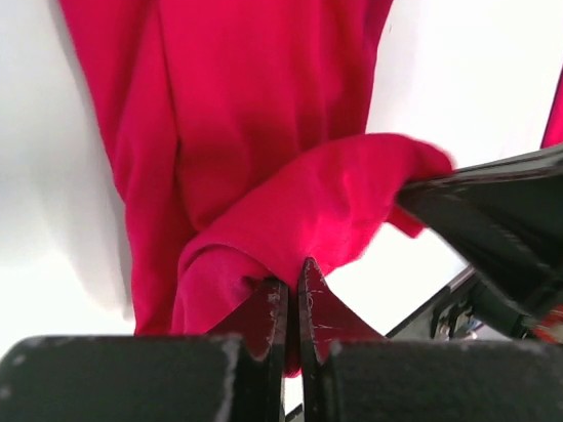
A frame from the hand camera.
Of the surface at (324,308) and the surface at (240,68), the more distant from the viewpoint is the surface at (240,68).
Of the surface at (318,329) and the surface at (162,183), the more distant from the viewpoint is the surface at (162,183).
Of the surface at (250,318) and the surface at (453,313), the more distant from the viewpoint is the surface at (453,313).
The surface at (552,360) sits 31 millimetres from the camera.
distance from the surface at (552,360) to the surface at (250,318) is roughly 64 millimetres
